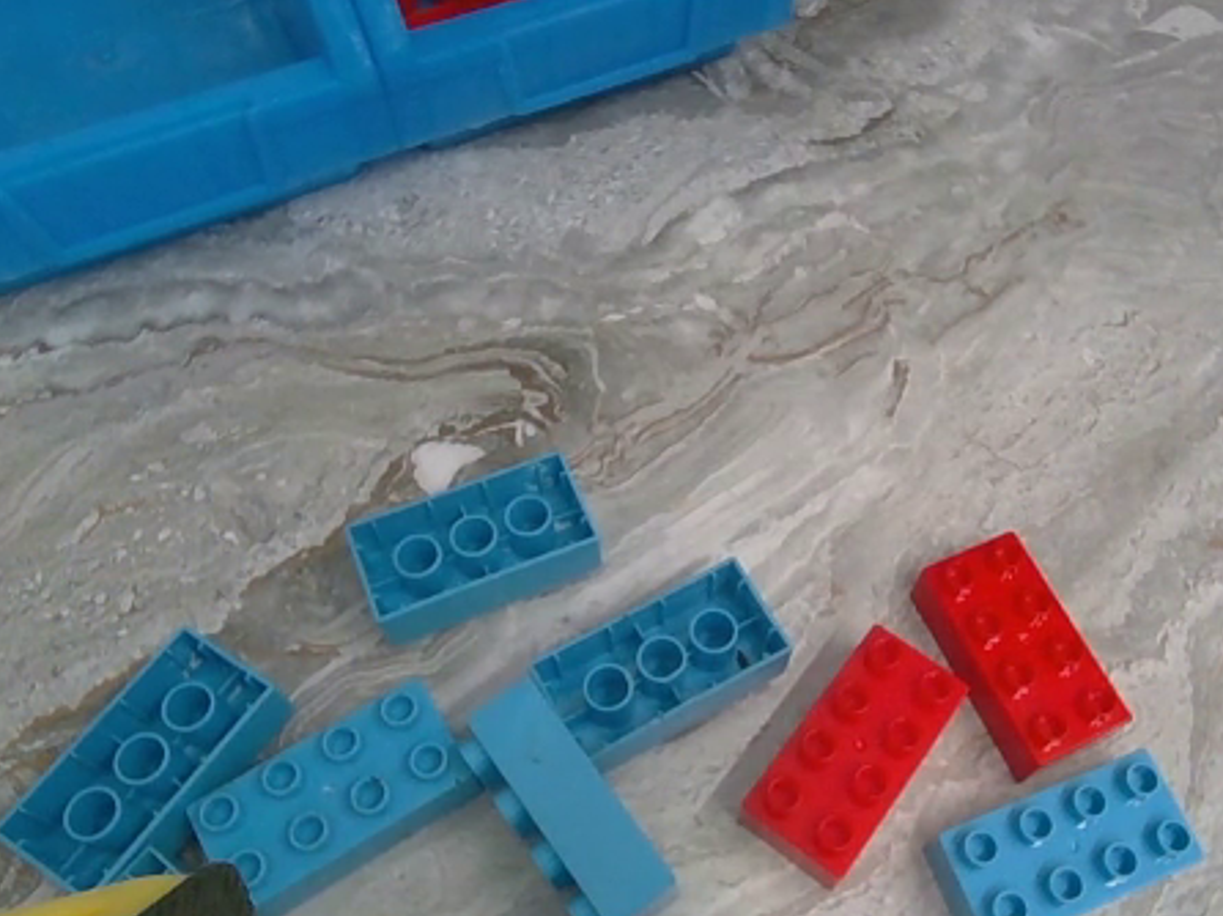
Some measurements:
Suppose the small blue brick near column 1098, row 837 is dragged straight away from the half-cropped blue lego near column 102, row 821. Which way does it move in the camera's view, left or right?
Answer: Right
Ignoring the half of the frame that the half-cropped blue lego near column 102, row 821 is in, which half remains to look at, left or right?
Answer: Right
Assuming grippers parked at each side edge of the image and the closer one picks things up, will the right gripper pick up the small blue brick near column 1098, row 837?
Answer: Yes
